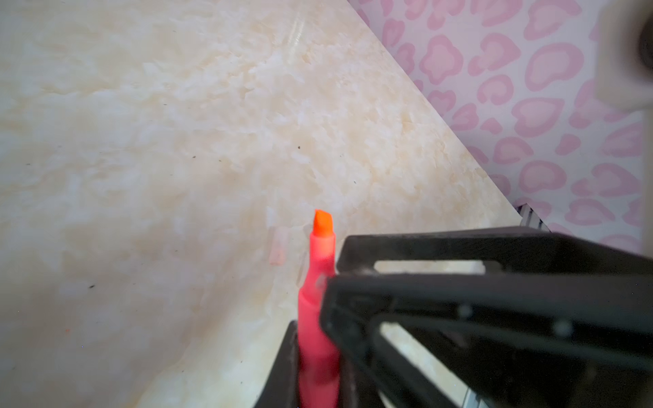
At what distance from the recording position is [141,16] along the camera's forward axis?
0.276 meters

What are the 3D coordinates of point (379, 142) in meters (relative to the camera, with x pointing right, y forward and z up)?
(0.100, 0.372, 0.092)

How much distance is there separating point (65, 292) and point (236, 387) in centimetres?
13.8

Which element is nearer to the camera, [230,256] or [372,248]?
[372,248]

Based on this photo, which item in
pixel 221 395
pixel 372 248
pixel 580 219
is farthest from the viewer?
pixel 580 219

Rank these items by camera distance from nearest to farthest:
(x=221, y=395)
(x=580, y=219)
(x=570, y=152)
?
(x=221, y=395) → (x=570, y=152) → (x=580, y=219)

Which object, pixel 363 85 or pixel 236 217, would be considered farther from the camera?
pixel 363 85

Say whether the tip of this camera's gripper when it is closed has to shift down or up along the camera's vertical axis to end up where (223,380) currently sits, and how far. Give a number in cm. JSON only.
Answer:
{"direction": "down", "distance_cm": 7.7}

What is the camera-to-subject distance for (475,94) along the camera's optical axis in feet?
1.597

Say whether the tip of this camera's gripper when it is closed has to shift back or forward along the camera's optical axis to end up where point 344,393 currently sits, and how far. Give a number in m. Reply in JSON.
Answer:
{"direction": "back", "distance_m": 0.034}

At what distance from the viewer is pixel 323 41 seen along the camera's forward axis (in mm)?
418

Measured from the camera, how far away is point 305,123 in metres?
0.319

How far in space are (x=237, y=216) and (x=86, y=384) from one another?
14.5cm

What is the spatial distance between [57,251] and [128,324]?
0.071 m

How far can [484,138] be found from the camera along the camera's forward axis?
0.509m

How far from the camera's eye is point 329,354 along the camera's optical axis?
0.072 meters

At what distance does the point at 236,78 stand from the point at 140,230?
20.9 cm

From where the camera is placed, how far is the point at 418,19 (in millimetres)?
498

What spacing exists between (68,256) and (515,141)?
68.7 cm

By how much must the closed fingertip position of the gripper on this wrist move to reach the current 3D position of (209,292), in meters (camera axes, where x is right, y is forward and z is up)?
(-0.092, 0.102, -0.020)

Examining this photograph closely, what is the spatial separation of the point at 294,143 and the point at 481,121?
0.450 m

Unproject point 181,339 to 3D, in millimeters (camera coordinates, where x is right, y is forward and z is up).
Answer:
(-105, 176, -98)

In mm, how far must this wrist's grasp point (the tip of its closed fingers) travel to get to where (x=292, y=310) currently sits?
133

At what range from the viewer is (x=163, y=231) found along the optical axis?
199mm

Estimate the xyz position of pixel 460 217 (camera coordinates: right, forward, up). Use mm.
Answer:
(240, 385, -21)

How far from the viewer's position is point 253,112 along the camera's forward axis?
0.289m

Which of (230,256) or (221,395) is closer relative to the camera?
(221,395)
